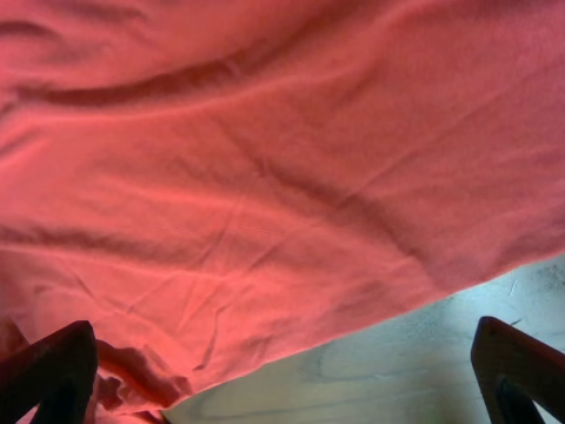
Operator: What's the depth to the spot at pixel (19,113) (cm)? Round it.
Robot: approximately 23 cm
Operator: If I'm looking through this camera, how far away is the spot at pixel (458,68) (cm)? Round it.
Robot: approximately 16 cm
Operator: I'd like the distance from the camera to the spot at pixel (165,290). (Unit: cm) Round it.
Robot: approximately 28 cm
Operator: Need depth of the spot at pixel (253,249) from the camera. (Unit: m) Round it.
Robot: approximately 0.24 m
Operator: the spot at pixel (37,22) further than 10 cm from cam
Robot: yes
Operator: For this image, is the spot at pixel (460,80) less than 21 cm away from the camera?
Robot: yes
